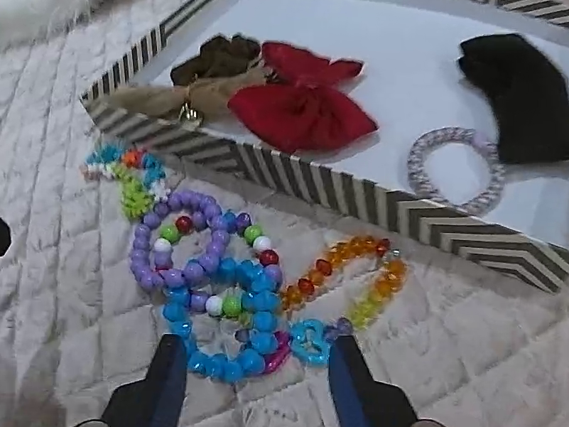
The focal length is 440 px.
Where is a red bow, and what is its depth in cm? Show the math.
Position in the image: (305, 112)
Edge pixels: (244, 87), (370, 118)
Size in the image = √((370 - 244)² + (118 - 87)²) = 130 px
Physical size ≈ 7.4 cm
Distance = focal length · physical size / size in the image = 440 · 7.4 / 130 = 25.0 cm
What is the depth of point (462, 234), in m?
0.17
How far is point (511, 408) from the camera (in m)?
0.15
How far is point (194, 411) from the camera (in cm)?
18.4
